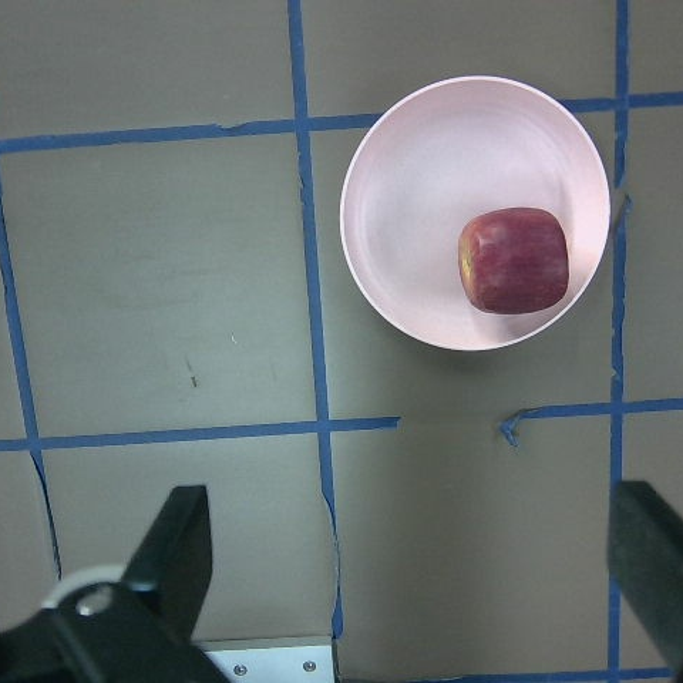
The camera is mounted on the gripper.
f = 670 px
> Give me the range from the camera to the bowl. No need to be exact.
approx. 0.50 metres
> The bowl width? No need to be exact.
approx. 0.20 metres
